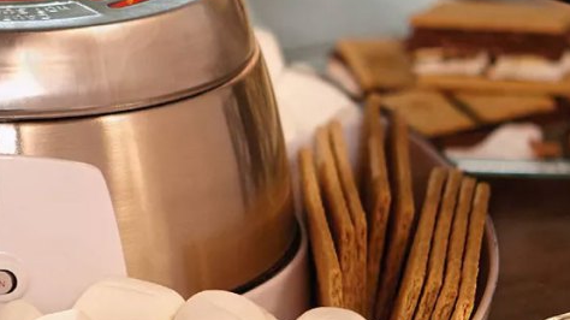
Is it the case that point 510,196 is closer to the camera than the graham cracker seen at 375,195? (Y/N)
N
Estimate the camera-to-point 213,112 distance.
About 0.521m
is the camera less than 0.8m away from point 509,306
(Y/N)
Y
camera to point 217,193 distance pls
About 0.520m
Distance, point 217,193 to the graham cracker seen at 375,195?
About 0.061m
